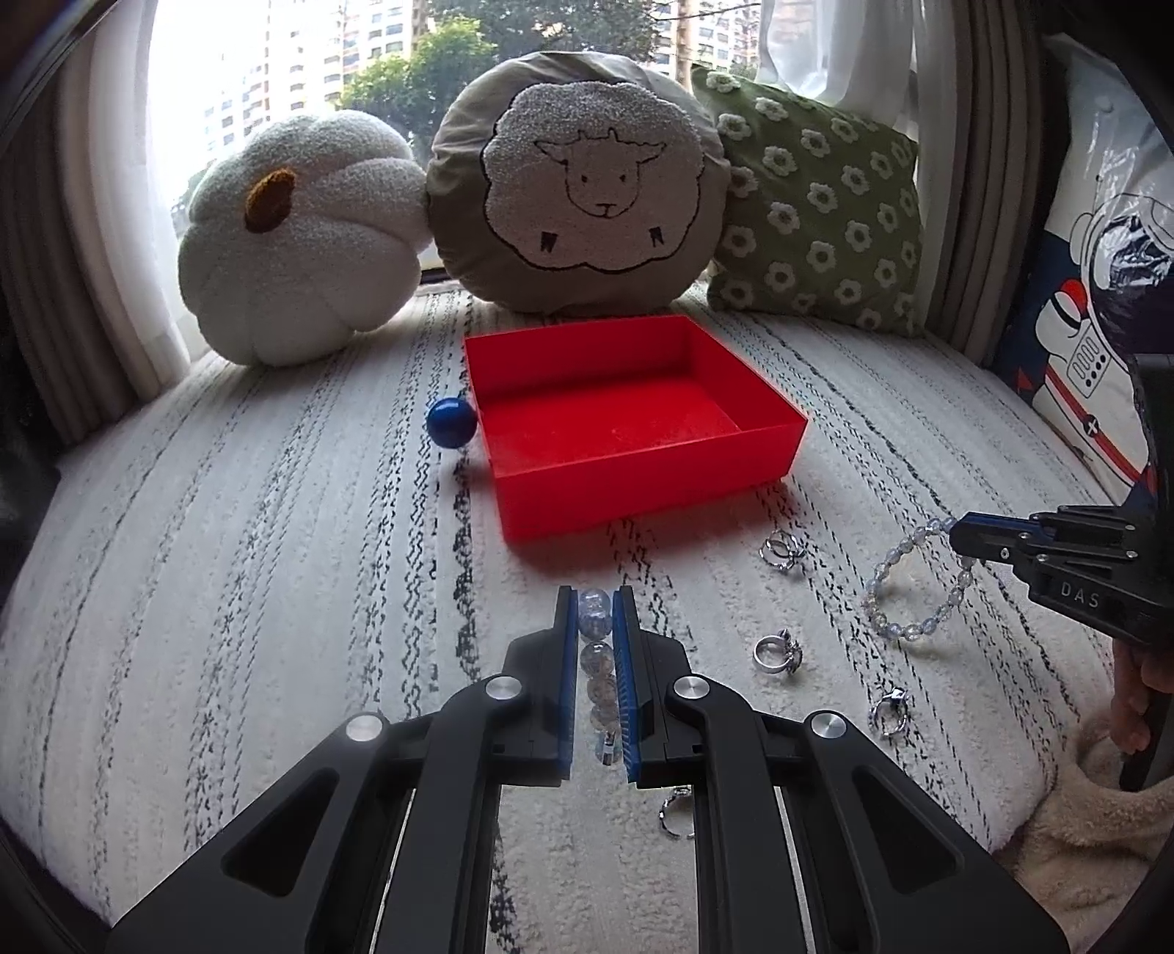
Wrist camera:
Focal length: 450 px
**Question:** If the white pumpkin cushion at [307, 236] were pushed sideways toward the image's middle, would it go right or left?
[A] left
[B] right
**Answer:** B

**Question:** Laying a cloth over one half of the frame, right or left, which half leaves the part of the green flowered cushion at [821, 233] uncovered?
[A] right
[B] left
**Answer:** B

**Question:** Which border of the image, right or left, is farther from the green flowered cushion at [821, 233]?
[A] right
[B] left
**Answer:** B

